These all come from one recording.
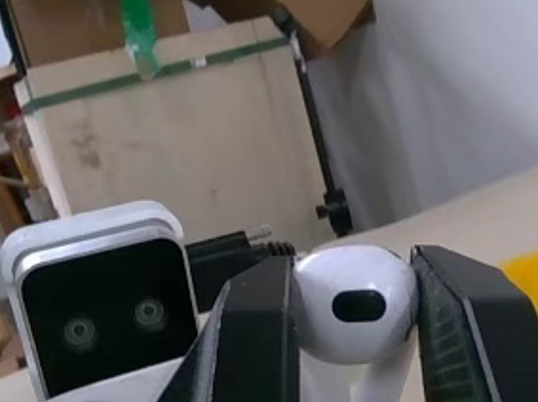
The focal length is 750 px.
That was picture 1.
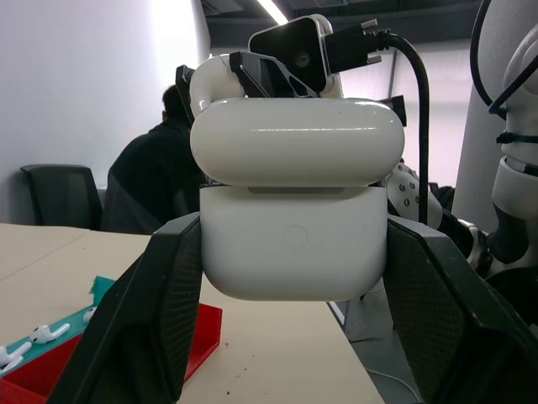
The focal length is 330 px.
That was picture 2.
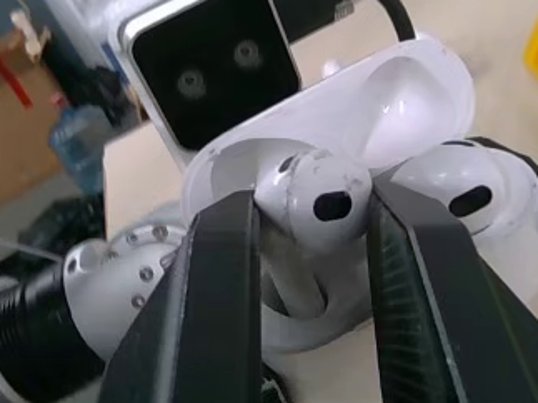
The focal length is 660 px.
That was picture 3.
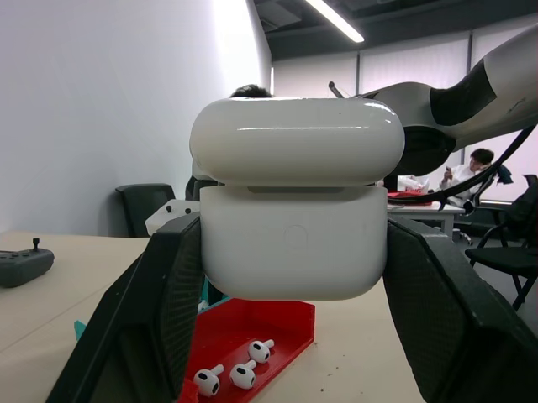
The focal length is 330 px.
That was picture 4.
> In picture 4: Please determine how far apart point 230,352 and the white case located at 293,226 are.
Best guess: 0.248 m.
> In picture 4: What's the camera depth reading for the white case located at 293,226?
I'd say 0.086 m.
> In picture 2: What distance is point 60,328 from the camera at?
That's 0.291 m.
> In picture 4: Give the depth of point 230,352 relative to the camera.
0.294 m from the camera.
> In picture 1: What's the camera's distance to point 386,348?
Depth: 0.096 m.
